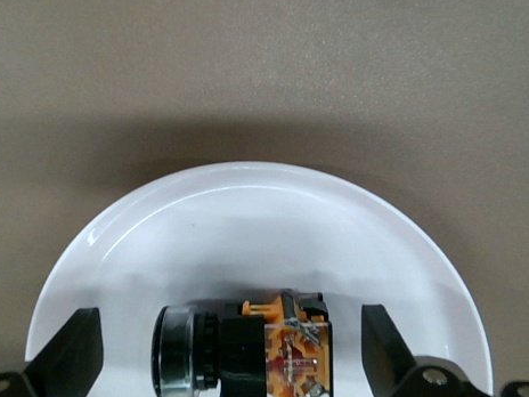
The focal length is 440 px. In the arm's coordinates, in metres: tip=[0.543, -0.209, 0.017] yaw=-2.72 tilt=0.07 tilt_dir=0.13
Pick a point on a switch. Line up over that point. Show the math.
Switch: at (241, 353)
Where the gripper would land: (238, 288)
Error right in the image ≈ 0.003 m
Error up in the image ≈ -0.015 m
Image right, in the arm's axes = (cos(yaw), sin(yaw)) = (cos(-2.72), sin(-2.72)) = (-0.912, -0.409)
Image up, in the arm's axes = (-sin(yaw), cos(yaw)) = (0.409, -0.912)
Move = error right · image right + error up · image up = 0.003 · (-0.912, -0.409) + (-0.015) · (0.409, -0.912) = (-0.009, 0.012) m
New position = tip + move = (0.543, -0.209) + (-0.009, 0.012) = (0.534, -0.197) m
Distance to move = √((-0.009)² + 0.012²) = 0.015 m
Already lined up (within 0.02 m)? 0.015 < 0.02, so yes
